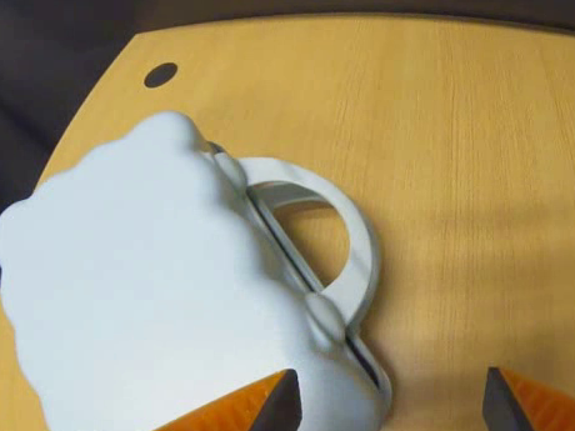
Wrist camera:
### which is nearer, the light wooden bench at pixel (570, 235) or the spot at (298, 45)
That would be the light wooden bench at pixel (570, 235).

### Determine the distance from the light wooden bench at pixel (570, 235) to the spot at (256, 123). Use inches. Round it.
I'd say 15 inches.

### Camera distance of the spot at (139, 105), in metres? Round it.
Somewhere near 0.55 metres.

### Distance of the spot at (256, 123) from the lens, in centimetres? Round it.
It's roughly 47 centimetres from the lens.

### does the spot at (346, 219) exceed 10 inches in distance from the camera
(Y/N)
Y

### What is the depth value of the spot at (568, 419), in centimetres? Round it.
The spot at (568, 419) sits about 8 centimetres away.

